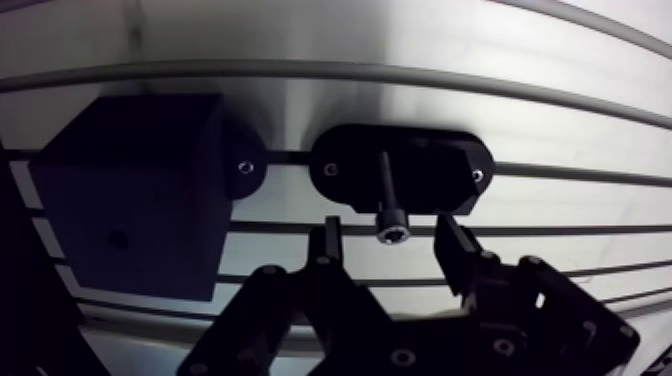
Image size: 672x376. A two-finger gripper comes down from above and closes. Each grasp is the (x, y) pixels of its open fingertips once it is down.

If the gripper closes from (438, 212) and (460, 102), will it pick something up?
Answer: Yes

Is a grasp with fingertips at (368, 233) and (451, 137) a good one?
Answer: Yes

